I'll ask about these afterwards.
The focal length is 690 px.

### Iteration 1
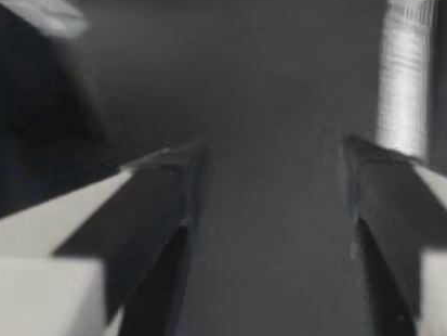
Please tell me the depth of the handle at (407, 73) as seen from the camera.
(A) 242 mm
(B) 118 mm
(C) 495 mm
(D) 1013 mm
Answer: A
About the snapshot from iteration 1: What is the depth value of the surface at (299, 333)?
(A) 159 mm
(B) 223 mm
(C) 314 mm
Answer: C
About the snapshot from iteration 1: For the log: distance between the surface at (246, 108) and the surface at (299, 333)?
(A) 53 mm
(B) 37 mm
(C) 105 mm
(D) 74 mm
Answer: C

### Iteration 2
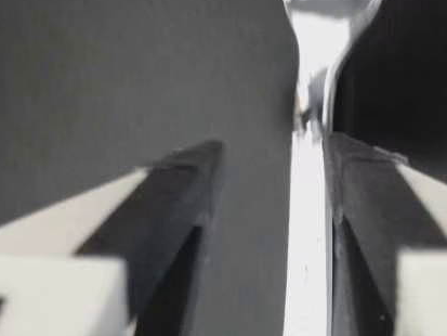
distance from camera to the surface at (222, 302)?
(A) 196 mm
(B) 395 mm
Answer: A
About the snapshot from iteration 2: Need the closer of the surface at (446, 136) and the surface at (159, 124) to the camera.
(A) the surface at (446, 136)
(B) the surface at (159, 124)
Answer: A

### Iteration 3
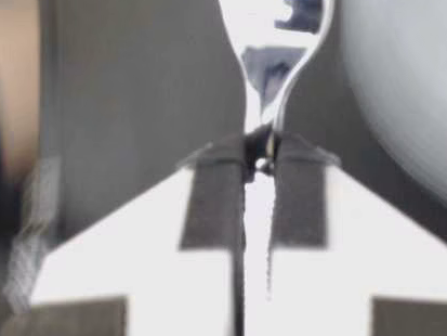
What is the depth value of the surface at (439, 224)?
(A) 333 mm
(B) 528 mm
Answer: A
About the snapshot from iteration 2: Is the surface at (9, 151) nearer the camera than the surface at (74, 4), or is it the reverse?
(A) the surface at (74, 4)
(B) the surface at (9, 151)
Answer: A
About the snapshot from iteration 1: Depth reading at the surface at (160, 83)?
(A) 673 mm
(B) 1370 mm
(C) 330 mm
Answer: C
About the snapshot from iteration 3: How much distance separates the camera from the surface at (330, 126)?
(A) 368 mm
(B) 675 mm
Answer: A
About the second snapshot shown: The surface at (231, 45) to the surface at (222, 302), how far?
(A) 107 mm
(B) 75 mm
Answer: B
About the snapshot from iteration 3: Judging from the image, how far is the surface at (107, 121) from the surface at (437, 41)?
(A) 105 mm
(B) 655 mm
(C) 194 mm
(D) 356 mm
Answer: C
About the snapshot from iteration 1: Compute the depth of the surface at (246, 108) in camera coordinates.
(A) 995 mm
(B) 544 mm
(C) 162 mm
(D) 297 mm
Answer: D
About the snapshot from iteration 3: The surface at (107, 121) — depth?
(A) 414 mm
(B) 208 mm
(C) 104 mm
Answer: A
